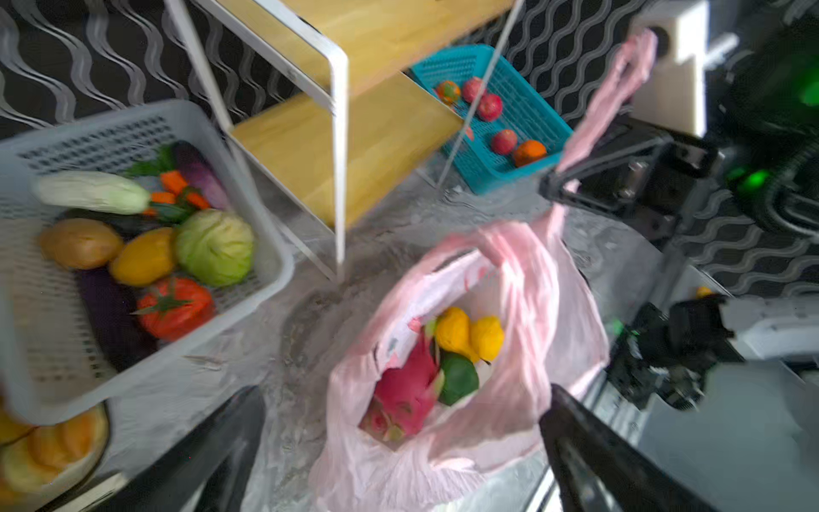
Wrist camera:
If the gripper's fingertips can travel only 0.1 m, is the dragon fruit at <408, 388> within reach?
Nope

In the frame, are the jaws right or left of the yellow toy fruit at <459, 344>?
left

